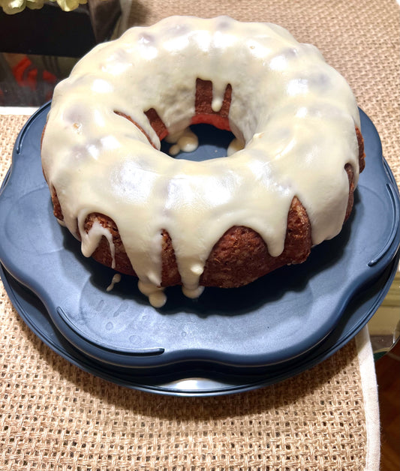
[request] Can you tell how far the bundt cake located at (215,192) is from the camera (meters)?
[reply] 0.522 m.
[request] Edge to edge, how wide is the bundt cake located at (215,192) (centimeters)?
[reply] 24.5 cm.
